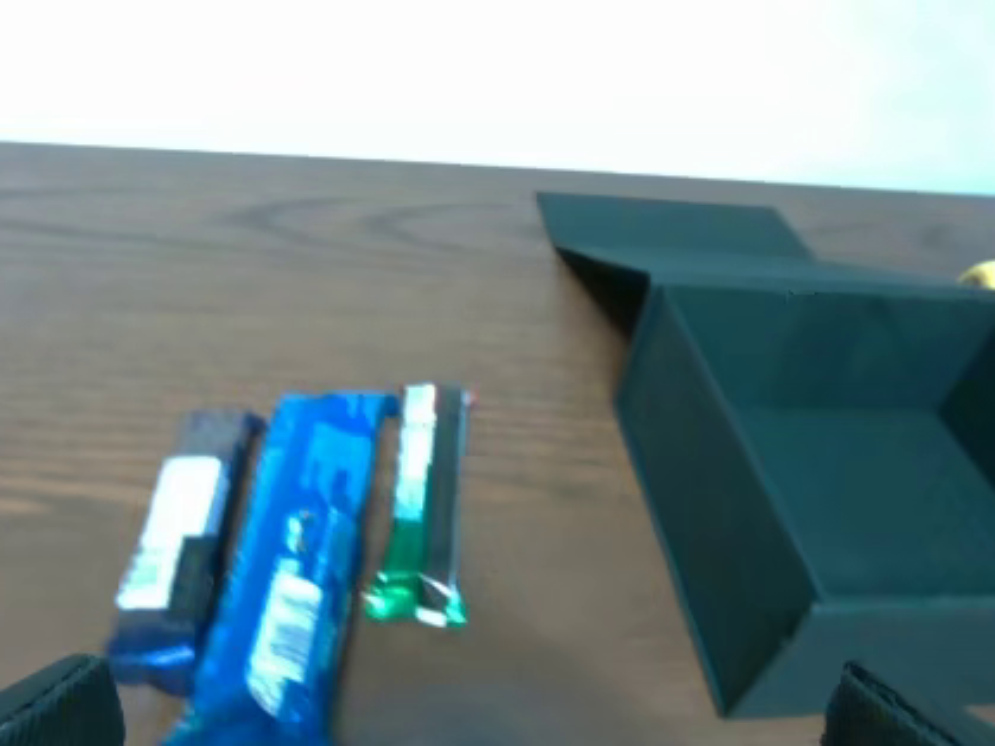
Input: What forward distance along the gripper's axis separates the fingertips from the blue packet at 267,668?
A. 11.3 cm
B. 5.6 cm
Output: A.
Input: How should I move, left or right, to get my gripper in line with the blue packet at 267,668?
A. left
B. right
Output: A.
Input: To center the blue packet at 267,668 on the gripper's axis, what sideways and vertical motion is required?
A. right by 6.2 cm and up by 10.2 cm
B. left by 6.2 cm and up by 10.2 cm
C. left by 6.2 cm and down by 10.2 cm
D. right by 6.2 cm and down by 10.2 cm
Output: C.
